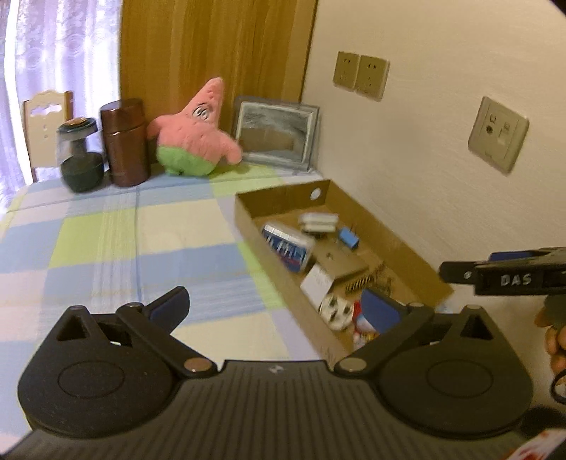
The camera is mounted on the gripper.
Input: What is the distance between the camera and the spot at pixel <418, 339>?
[A] 7.4 centimeters [B] 3.6 centimeters
Output: [A] 7.4 centimeters
Input: Identify whichever of the spot at pixel <473, 151> and the checked tablecloth at <106, 248> lies farther from the camera.
[A] the spot at pixel <473, 151> [B] the checked tablecloth at <106, 248>
Output: [B] the checked tablecloth at <106, 248>
Input: distance from the checked tablecloth at <106, 248> to the spot at pixel <176, 183>?
[A] 48.4 centimeters [B] 23.7 centimeters
Output: [B] 23.7 centimeters
Input: Guess how far the spot at pixel <78, 294> is from the lens.
[A] 16.9 centimeters [B] 30.7 centimeters
Output: [B] 30.7 centimeters
